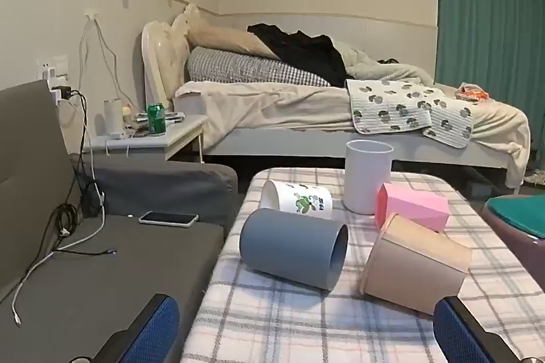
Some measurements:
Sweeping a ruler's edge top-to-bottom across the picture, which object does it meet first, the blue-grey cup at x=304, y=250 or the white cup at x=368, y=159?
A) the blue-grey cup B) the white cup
B
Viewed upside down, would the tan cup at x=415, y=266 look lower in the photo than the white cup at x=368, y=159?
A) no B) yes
A
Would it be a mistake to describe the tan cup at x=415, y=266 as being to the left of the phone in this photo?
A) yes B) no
A
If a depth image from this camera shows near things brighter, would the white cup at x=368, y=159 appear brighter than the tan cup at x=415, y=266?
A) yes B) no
B
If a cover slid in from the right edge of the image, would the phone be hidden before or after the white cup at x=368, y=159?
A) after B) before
A
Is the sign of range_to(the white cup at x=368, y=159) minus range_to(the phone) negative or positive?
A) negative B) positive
A
